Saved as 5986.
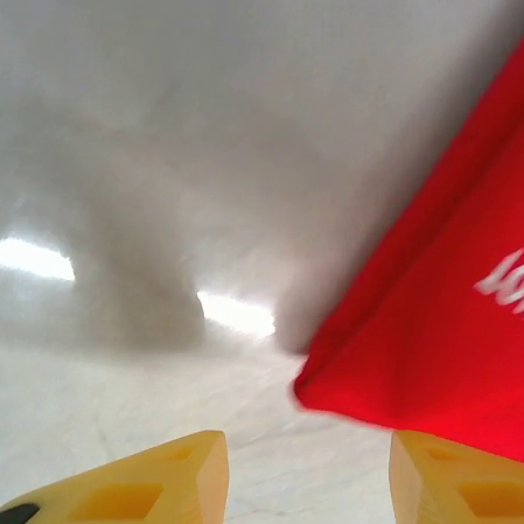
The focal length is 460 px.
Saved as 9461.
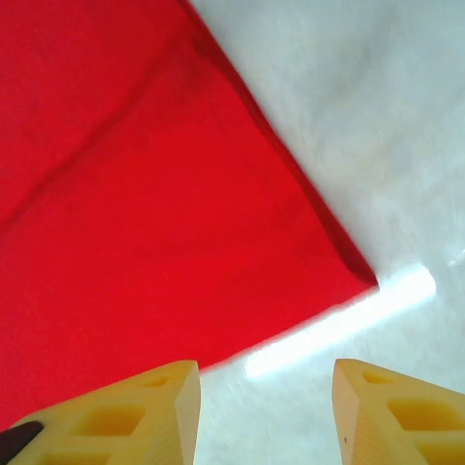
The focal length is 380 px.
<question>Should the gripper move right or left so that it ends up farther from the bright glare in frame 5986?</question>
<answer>right</answer>
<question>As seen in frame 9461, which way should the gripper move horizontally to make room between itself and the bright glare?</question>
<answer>left</answer>
